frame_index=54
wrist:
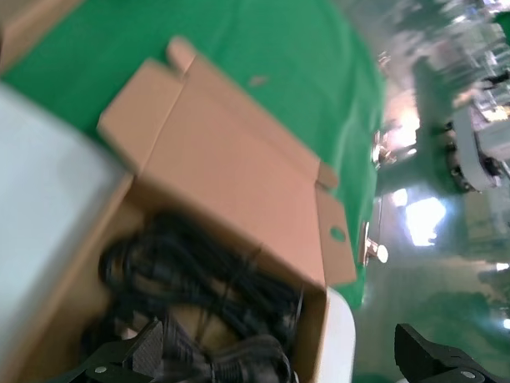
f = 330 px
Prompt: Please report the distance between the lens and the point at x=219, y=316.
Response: Approximately 320 mm.

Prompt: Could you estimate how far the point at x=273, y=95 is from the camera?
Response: Roughly 490 mm from the viewpoint.

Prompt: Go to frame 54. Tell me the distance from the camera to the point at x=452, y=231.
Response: Depth: 2766 mm.

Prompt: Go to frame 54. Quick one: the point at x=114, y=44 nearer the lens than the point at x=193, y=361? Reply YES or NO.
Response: NO

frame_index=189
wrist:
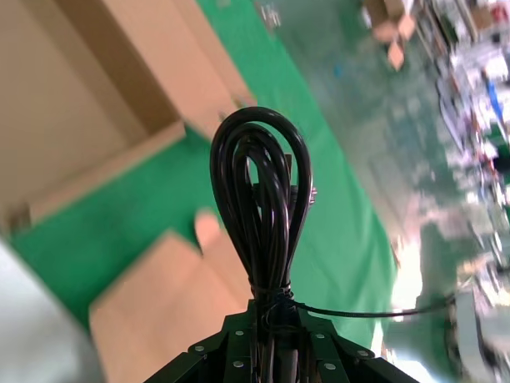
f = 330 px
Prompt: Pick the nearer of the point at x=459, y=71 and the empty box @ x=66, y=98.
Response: The empty box @ x=66, y=98 is closest.

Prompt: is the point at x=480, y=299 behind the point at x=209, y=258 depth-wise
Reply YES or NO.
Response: YES

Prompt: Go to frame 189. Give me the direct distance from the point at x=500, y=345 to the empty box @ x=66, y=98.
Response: They're about 3481 mm apart.

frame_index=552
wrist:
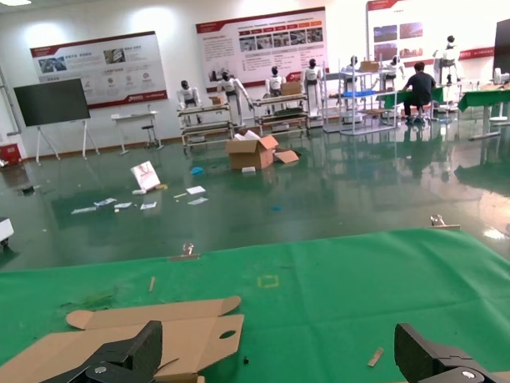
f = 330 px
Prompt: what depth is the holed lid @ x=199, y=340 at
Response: The camera is 457 mm from the holed lid @ x=199, y=340.

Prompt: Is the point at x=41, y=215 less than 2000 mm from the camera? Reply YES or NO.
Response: NO

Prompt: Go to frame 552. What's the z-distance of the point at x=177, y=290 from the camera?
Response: The depth is 633 mm.

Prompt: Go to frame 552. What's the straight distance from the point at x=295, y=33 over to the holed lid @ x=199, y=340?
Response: ~5427 mm

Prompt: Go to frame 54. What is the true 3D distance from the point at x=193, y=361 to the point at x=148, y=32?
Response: Around 346 mm, point to point.

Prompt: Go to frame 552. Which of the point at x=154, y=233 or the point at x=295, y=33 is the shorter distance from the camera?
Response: The point at x=154, y=233 is nearer.

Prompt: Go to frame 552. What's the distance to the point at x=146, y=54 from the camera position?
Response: I'd say 5005 mm.

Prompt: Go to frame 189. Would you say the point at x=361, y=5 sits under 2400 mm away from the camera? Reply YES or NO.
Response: NO

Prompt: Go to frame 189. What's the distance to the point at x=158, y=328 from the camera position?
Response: The point at x=158, y=328 sits about 286 mm away.

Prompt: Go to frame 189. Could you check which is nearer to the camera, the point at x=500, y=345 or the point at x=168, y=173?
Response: It looks like the point at x=168, y=173 is nearer.

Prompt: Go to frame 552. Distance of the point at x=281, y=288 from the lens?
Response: 593 mm, roughly.

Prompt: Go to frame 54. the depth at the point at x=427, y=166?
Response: Estimated at 2790 mm.

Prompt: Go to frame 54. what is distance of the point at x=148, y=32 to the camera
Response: 374 mm.

